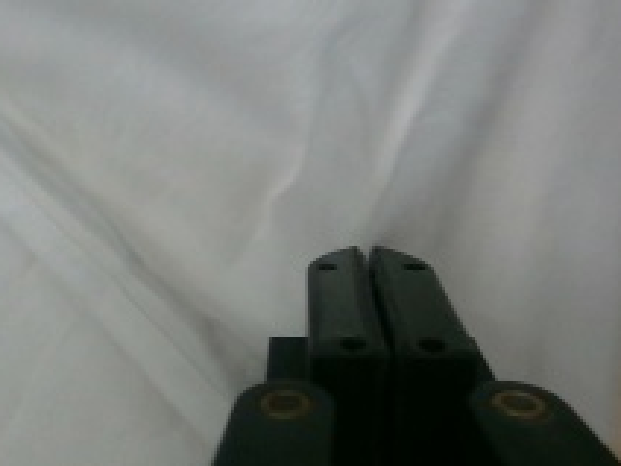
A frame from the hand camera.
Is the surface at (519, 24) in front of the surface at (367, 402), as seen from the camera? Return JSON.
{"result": false}
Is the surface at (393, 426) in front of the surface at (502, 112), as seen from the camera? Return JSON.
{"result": true}
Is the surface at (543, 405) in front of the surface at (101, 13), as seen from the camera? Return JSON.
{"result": true}
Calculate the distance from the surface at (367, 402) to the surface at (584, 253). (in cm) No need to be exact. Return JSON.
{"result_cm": 9}
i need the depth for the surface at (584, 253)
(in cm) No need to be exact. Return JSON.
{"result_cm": 14}
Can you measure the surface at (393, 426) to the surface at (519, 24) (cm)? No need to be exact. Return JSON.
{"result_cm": 13}
